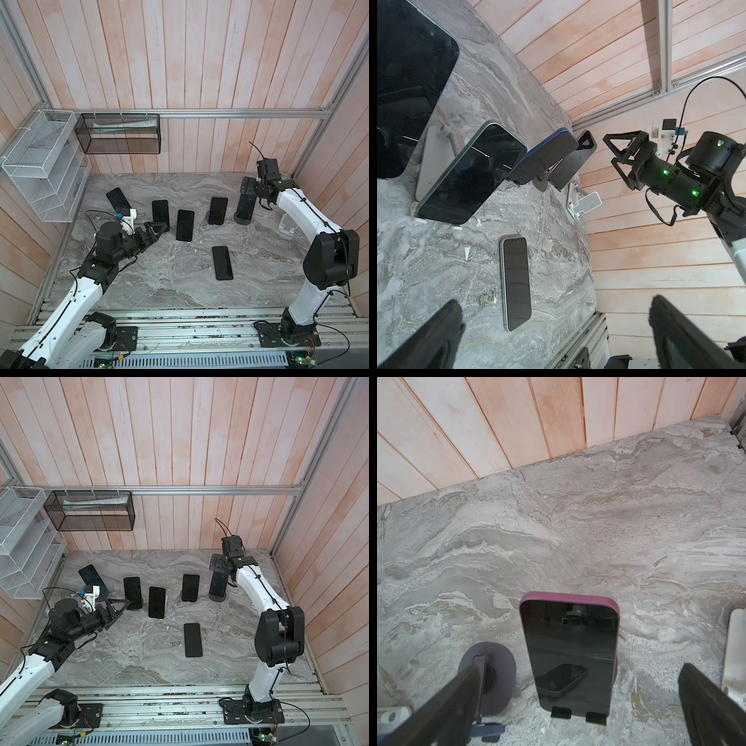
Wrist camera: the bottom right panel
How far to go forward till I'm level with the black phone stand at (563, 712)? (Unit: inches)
The black phone stand at (563, 712) is 2.4 inches ahead.
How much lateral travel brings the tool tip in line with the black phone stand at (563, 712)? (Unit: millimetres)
It's 14 millimetres to the left.
